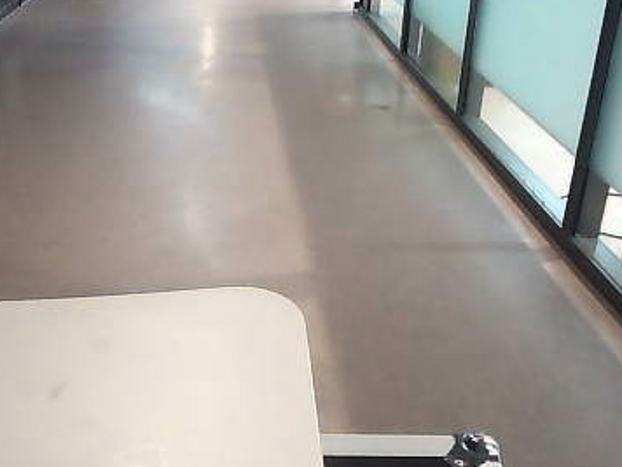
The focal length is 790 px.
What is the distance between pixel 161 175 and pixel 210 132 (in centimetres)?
49.0

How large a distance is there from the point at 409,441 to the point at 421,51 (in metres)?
3.514

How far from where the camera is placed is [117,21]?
4.968 metres

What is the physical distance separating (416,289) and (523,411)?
1.730 ft

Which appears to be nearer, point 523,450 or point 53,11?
point 523,450

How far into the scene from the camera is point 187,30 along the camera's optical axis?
4806mm

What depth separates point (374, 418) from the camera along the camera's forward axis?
5.290 feet

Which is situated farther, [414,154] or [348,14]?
[348,14]

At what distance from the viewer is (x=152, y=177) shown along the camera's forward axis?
273.8 cm

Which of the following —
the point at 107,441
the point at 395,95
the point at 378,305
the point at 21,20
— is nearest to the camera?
the point at 107,441

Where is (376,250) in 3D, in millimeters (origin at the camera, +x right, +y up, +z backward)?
(190, -51, -2309)

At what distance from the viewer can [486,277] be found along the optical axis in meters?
2.194

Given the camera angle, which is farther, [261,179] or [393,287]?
[261,179]

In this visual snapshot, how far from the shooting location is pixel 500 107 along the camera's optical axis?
3.144 metres

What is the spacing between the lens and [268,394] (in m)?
0.496

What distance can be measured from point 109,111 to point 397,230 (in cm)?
156.5

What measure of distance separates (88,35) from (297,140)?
2.090m

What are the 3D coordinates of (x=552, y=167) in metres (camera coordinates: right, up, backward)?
(0.809, 0.222, -2.705)

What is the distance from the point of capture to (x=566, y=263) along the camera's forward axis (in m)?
2.292

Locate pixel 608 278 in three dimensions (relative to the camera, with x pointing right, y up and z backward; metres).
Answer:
(0.764, -0.117, -2.083)

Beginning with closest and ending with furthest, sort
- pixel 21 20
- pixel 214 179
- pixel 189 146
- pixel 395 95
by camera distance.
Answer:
pixel 214 179 → pixel 189 146 → pixel 395 95 → pixel 21 20

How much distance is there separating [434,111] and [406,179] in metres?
0.865

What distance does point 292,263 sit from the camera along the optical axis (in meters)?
2.204
